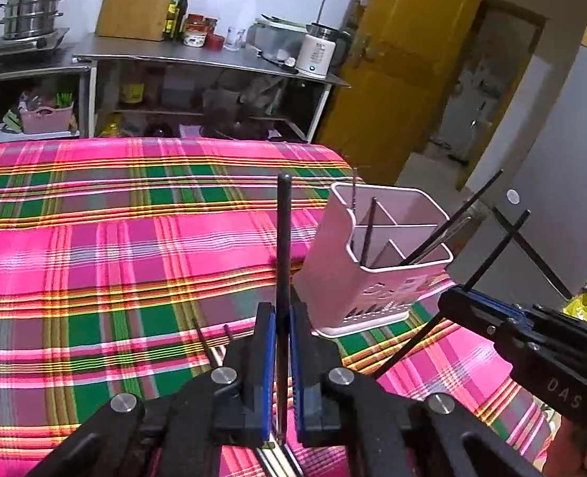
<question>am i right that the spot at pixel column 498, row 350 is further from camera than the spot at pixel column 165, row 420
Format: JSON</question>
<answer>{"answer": true}</answer>
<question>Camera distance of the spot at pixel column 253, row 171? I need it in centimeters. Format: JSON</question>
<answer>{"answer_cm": 57.8}</answer>
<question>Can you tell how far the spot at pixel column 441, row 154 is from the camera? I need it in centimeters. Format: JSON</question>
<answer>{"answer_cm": 352.0}</answer>
